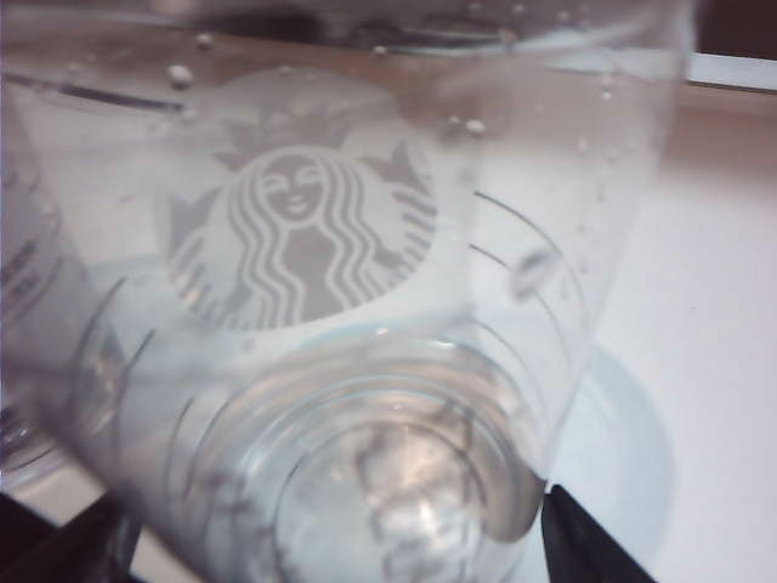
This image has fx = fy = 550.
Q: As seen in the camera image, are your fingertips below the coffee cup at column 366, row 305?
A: Yes
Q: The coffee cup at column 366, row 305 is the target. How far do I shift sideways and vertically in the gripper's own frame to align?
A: 0.5 centimeters left; 3.6 centimeters down
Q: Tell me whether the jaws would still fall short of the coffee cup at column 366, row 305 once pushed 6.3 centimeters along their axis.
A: Yes
